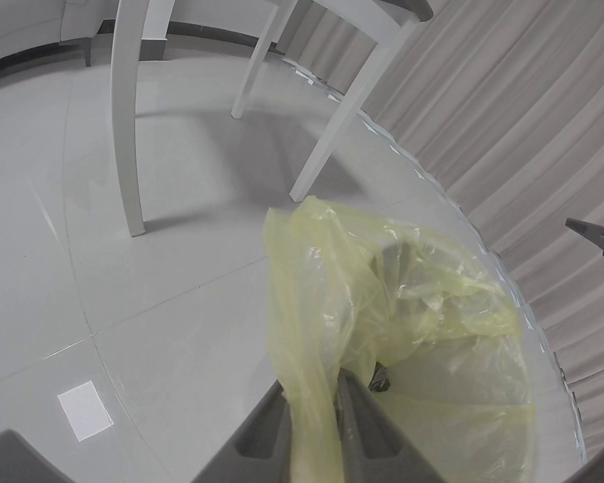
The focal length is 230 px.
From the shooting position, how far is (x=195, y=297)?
30.0 cm

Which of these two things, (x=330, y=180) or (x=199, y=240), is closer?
(x=199, y=240)

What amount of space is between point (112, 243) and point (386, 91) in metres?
1.56

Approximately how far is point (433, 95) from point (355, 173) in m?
0.86

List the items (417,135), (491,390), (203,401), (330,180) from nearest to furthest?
(491,390) → (203,401) → (330,180) → (417,135)

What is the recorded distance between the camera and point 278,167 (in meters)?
0.57

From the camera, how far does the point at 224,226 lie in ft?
1.30

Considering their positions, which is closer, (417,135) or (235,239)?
(235,239)

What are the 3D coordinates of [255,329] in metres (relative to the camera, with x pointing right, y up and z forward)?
(-0.068, -0.127, 0.312)

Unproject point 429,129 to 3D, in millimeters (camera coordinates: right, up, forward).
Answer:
(744, 674, 1144)

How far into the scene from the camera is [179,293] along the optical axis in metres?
0.29

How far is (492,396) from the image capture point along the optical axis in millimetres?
127

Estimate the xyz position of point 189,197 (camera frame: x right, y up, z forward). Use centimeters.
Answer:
(-21.1, 8.4, 39.7)

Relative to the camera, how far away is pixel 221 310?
30.7 centimetres

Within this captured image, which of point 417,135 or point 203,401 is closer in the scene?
point 203,401

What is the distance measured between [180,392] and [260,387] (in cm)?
10.4

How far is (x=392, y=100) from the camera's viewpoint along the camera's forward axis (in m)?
1.20

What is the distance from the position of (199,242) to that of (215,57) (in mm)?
1247

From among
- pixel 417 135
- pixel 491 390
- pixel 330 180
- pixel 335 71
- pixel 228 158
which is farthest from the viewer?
pixel 335 71

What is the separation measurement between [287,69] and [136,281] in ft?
5.83

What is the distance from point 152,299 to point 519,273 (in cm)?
161.8

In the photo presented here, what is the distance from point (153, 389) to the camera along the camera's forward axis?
0.21 m

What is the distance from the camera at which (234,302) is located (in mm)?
321
